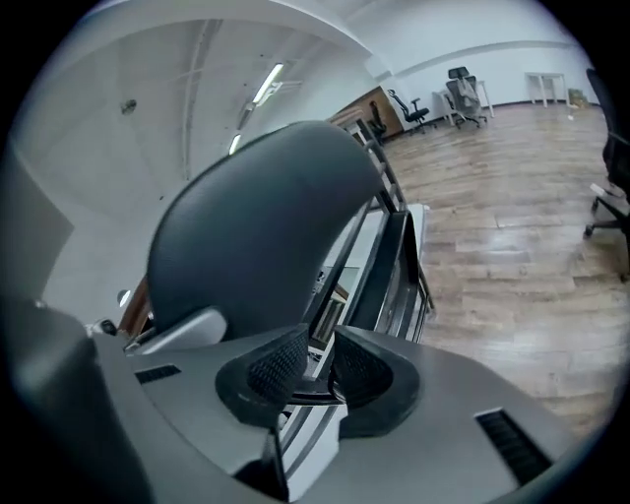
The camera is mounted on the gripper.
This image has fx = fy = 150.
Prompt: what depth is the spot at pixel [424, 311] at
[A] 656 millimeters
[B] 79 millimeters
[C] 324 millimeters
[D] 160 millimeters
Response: A

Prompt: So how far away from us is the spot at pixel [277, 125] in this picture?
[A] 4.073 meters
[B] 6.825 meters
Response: A

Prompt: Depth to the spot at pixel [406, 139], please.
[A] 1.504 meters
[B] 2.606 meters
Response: B

